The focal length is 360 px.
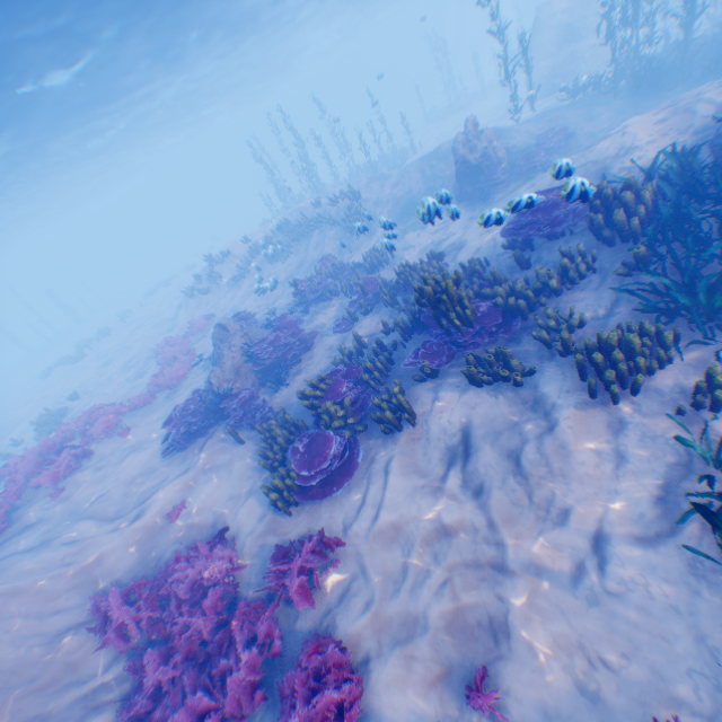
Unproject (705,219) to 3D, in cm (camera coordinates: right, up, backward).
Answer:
(621, 255, -651)

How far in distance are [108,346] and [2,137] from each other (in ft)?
45.5

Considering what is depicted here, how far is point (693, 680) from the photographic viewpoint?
3.51 metres

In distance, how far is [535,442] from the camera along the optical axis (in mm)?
5988

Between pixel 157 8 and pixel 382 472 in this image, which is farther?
pixel 157 8

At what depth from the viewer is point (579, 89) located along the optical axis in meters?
15.5

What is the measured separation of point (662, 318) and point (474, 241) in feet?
19.6

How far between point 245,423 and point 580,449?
8.14 m

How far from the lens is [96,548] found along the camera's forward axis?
823 cm

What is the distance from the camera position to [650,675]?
3658 millimetres

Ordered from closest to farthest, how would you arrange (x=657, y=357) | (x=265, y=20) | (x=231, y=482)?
(x=657, y=357)
(x=231, y=482)
(x=265, y=20)

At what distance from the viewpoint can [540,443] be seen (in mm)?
5930

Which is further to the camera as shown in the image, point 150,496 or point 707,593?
point 150,496

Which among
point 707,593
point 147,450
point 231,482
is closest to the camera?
point 707,593

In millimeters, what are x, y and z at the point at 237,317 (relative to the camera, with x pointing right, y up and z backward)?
(-4777, 1680, -13961)

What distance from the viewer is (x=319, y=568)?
622 cm

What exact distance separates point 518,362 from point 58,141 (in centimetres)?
3415

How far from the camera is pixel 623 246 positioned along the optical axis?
721 centimetres

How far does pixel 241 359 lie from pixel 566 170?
32.8ft

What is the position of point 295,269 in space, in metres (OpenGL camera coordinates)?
(-3.76, 5.24, -20.56)

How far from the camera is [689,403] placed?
5.17 meters

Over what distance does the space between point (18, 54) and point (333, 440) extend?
20.0 metres
